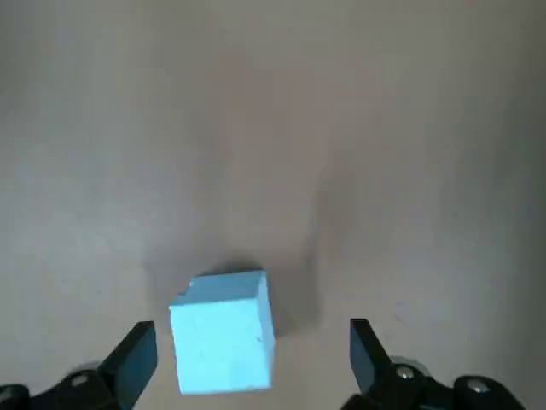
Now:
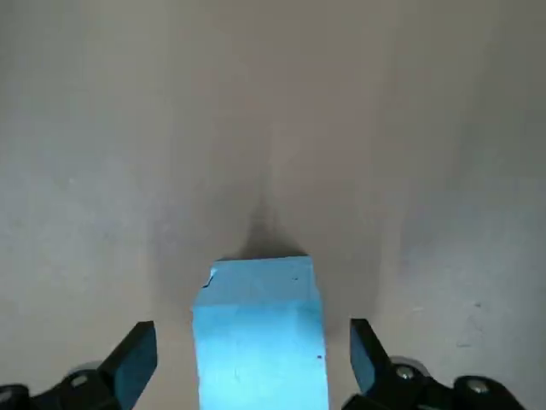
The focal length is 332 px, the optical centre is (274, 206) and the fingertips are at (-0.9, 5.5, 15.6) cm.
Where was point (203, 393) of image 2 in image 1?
[179, 370]
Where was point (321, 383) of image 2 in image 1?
[261, 359]
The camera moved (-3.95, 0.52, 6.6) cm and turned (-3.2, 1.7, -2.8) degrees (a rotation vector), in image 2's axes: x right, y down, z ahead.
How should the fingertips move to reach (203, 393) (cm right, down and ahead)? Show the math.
In image 1: (179, 370)
Lens distortion: small
Without the rotation = (179, 370) rotated by (3.2, -1.7, 2.8) degrees = (163, 344)
Shift in y = 344 - 393 = -49 px
Pixels from centre = 344 - 206 = 138 px
Depth = (focal length * move down - pixels from centre * move ahead) / shift = (332 * 0.52 - 138 * 6.6) / (-49) = (172.64 - 910.8) / (-49) = -738.16 / (-49) = 15.1 cm
Right of the camera = (x - centre x) * depth / focal length = (203 - 274) * 15.1 / 332 = -3.2 cm
Down from the camera = (y - centre y) * depth / focal length = (393 - 206) * 15.1 / 332 = 8.5 cm
Offset = (right, down, depth) - fingertips = (-3.2, 8.5, 15.1) - (-0.9, 5.5, 15.6) = (-2.3, 3.0, -0.5) cm
Between the fingers? no
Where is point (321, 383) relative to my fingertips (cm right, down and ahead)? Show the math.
In image 1: (261, 359)
Lens distortion: small
Without the rotation = (261, 359) rotated by (3.2, -1.7, 2.8) degrees = (245, 336)
Shift in x = 245 - 321 = -76 px
Pixels from centre = 245 - 274 = -29 px
Depth = (focal length * move right - pixels from centre * move ahead) / shift = (332 * (-3.95) - (-29) * 6.6) / (-76) = (-1311.4 - (-191.4)) / (-76) = -1120 / (-76) = 14.7 cm
Right of the camera = (x - centre x) * depth / focal length = (321 - 274) * 14.7 / 332 = 2.1 cm
Down from the camera = (y - centre y) * depth / focal length = (383 - 206) * 14.7 / 332 = 7.8 cm
Offset = (right, down, depth) - fingertips = (2.1, 7.8, 14.7) - (-0.9, 5.5, 15.6) = (3.0, 2.3, -0.9) cm
Between the fingers? no
